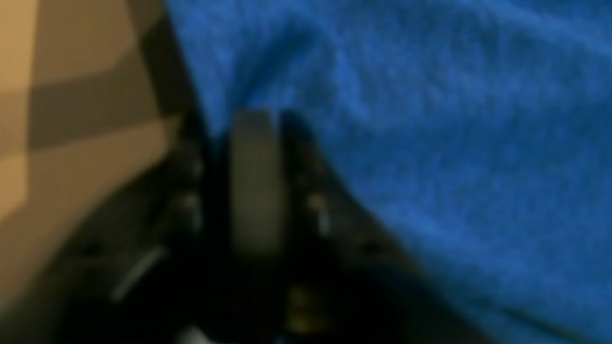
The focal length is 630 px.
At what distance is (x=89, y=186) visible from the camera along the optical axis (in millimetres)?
127

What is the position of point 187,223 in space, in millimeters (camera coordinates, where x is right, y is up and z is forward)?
(-18, -8, 91)

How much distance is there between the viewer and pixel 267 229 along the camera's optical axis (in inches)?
3.82

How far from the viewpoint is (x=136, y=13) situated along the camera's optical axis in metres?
0.129

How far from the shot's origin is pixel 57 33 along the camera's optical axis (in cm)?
12.3

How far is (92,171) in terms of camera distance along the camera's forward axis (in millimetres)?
127

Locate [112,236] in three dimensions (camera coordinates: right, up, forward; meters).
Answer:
(-0.027, -0.009, 0.085)

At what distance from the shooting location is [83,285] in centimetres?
7.5

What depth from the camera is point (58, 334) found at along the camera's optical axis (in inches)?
2.65

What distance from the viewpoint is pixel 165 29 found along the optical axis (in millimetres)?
128

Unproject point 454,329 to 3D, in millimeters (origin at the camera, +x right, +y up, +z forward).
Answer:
(16, -18, 73)

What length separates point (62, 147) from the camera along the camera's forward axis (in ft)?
0.409
